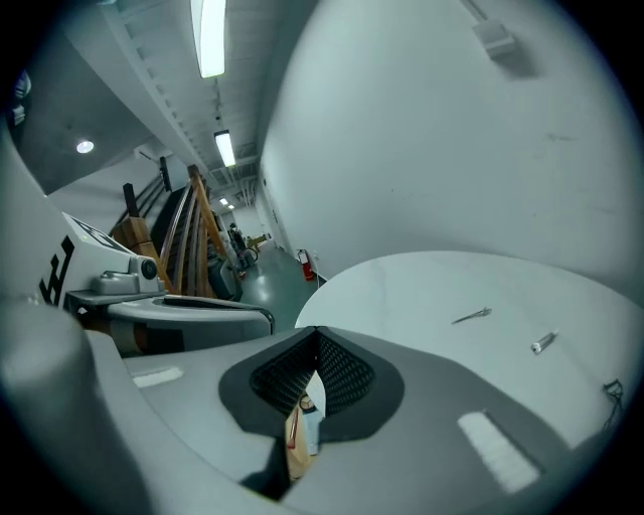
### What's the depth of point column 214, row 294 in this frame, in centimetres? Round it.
169 cm

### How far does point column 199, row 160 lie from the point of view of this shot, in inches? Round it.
77 in

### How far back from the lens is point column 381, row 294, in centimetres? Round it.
35 cm

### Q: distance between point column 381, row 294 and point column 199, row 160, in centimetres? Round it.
326 cm

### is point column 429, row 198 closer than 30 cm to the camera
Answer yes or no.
no

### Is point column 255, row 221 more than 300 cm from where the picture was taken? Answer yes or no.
yes

